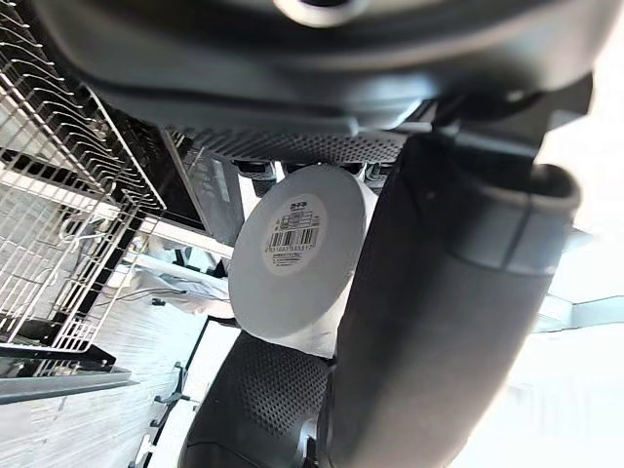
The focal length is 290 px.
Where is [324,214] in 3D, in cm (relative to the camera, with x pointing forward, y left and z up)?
(9.6, 0.1, 1.1)

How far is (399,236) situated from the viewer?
53 mm

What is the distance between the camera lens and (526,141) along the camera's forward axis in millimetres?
44

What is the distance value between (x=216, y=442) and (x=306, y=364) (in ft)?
0.19

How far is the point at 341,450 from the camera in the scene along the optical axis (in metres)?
0.07

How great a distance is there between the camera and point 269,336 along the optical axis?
9.1cm

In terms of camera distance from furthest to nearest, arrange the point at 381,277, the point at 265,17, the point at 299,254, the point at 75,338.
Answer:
1. the point at 75,338
2. the point at 299,254
3. the point at 381,277
4. the point at 265,17

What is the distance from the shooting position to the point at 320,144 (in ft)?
0.28

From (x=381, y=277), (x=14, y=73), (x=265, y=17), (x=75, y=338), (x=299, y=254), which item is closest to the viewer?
(x=265, y=17)

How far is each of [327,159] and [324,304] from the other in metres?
0.05

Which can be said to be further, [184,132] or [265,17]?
[184,132]

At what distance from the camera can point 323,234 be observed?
0.09 m

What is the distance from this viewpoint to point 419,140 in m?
0.05

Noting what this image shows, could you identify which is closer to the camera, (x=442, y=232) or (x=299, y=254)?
(x=442, y=232)

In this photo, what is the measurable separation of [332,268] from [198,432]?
117mm

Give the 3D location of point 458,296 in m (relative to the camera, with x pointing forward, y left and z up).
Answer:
(0.048, -0.022, -0.008)

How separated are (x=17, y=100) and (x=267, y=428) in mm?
534

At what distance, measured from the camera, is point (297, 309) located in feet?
0.29

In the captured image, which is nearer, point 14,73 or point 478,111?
point 478,111

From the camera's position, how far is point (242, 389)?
14.5 cm

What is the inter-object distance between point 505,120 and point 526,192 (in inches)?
0.46

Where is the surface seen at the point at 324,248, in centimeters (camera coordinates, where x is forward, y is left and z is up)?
(9.1, 0.1, 0.0)

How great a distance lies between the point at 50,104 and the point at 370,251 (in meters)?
0.54
